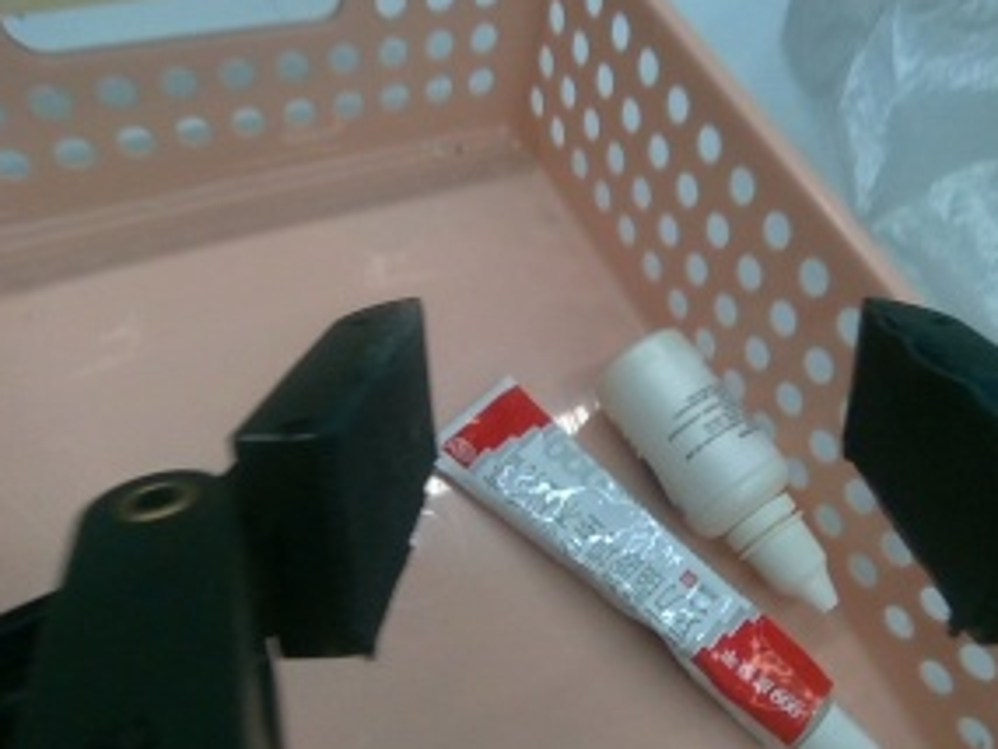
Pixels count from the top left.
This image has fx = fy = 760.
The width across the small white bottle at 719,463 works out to 3 cm.
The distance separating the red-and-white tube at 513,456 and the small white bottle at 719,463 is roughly 5 cm.
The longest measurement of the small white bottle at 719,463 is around 8 cm.
